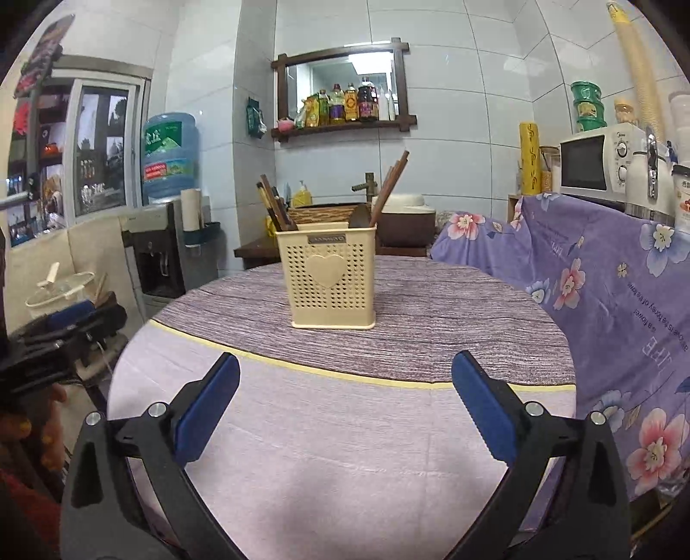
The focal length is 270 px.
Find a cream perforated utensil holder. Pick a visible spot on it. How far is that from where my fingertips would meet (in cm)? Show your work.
Where the fingertips would meet: at (347, 351), depth ≈ 12.9 cm
Cream perforated utensil holder: at (327, 259), depth ≈ 36.6 cm
Ahead = object depth − fingertip depth = 36.6 − 12.9 = 23.7 cm
Right of the fingertips ≈ -2.6 cm
Down from the fingertips ≈ -6.2 cm
Total distance = √(ahead² + right² + down²) = √(23.7² + (-2.6)² + (-6.2)²) = 24.6 cm
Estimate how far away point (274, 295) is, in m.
0.547
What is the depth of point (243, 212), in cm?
113.8
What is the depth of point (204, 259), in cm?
109.1
